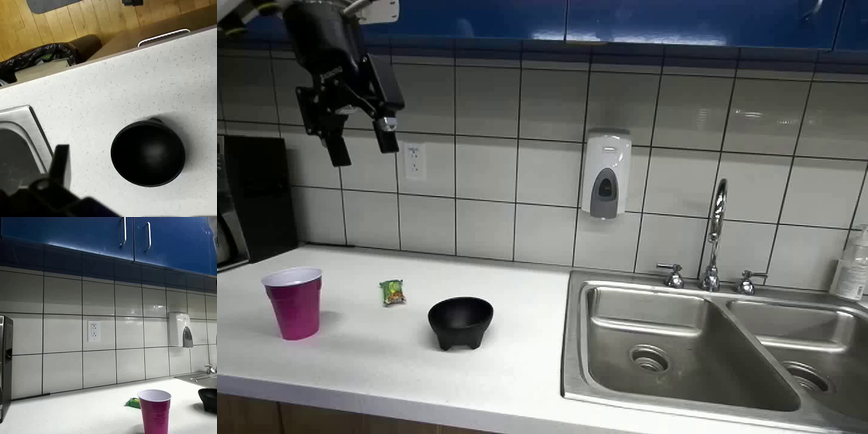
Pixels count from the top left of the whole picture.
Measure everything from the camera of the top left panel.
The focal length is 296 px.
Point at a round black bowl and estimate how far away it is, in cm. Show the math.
Position in the image: (147, 155)
Opposite edges: (123, 128), (173, 179)
Size in the image = √((173 - 123)² + (179 - 128)²) = 71 px
Real size ≈ 12.1 cm
Depth = focal length × real size / size in the image = 296 × 12.1 / 71 = 50.4 cm
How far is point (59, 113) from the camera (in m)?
0.575
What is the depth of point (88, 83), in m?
0.538
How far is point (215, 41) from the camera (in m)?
0.461
